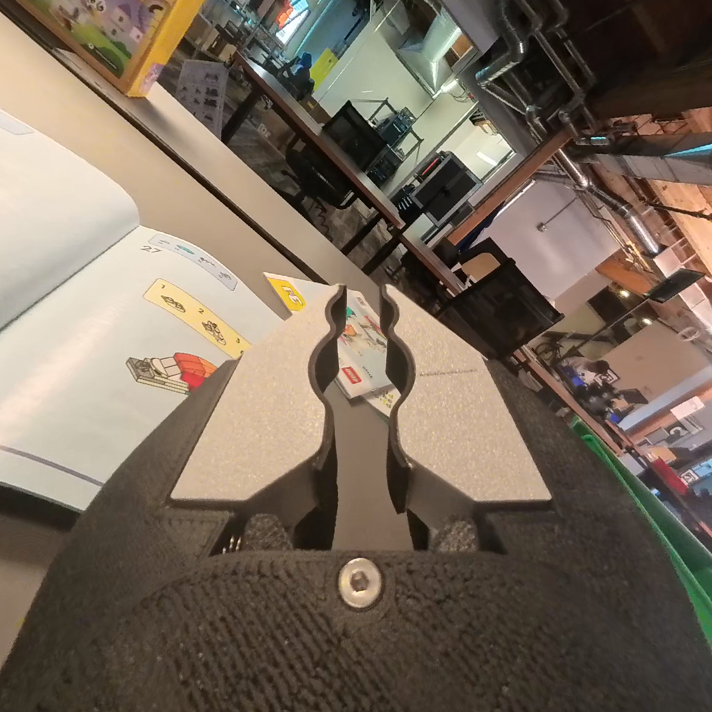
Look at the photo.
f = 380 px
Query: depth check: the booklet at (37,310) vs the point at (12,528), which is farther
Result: the booklet at (37,310)
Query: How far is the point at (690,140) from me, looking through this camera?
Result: 295.0 cm
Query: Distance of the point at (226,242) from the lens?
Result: 29.8 cm
